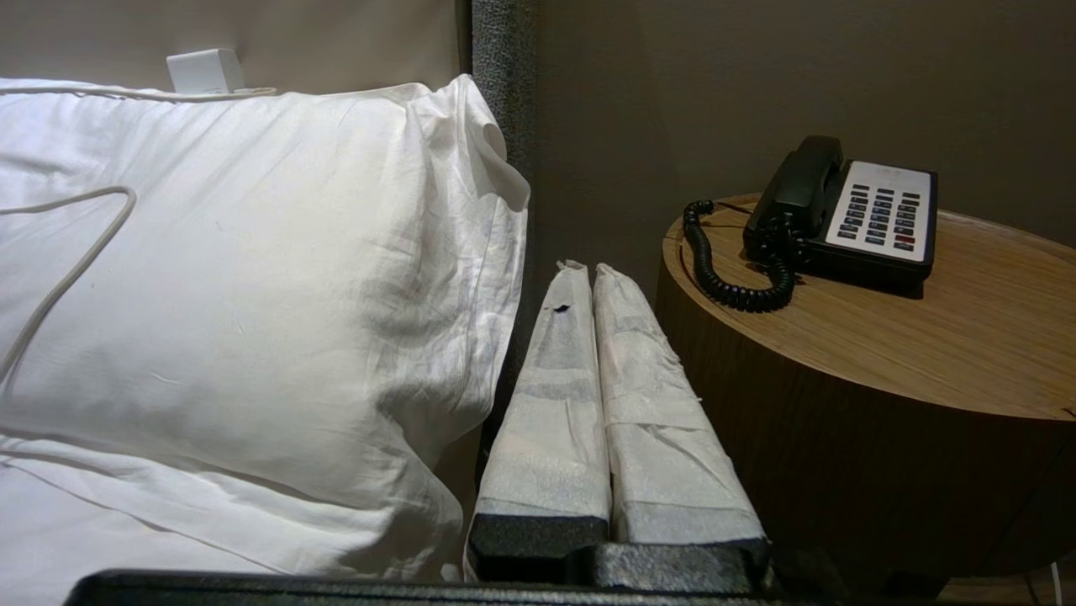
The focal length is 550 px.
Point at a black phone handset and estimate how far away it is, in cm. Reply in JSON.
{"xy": [809, 236], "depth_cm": 48.1}
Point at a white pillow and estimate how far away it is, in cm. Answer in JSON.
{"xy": [266, 350], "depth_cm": 29.3}
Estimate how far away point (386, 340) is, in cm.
33.3
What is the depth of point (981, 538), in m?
0.377
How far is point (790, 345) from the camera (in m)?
0.390
